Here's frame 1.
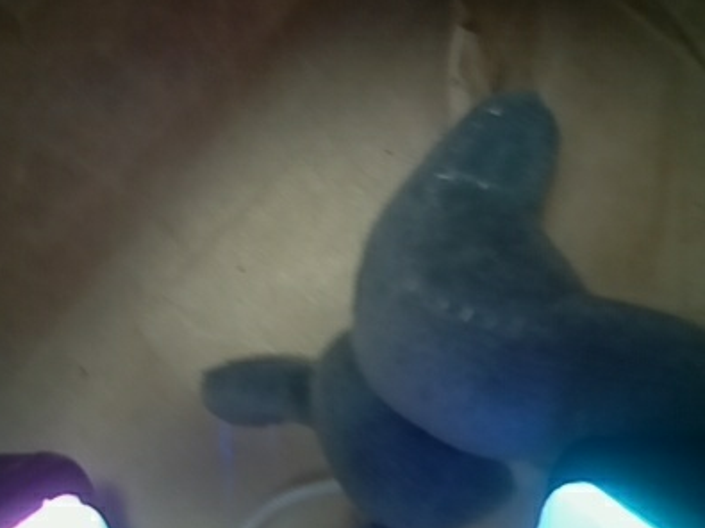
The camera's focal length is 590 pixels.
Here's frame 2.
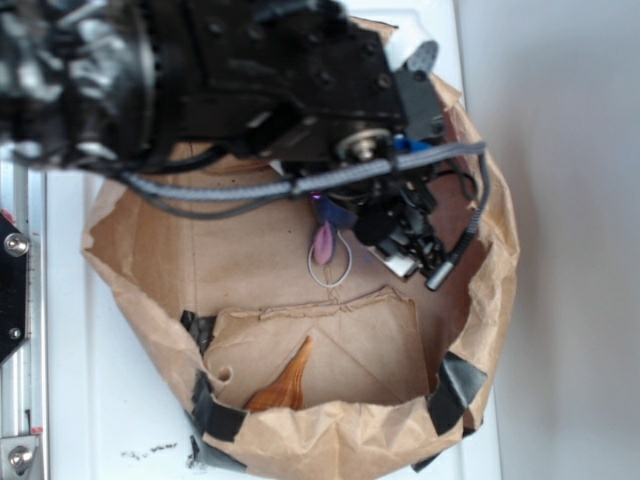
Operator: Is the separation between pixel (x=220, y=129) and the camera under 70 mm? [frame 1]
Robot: Nope.
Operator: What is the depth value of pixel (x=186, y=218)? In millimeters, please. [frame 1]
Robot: Maybe 105 mm.
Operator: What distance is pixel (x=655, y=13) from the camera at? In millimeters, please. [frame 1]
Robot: Approximately 101 mm.
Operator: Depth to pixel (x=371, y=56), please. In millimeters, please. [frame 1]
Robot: Somewhere near 104 mm.
